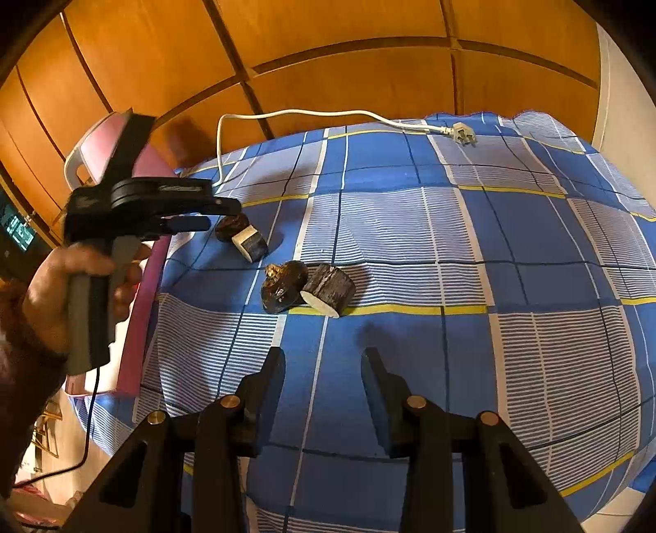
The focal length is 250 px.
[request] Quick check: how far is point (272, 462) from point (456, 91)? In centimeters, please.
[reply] About 57.1 cm
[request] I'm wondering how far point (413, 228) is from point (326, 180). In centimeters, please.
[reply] About 14.0 cm
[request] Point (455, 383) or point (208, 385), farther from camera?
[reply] Point (208, 385)
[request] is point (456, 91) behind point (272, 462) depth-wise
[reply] Yes
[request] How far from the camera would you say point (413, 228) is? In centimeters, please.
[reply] About 22.9 cm
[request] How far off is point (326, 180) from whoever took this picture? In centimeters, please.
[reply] About 30.7 cm
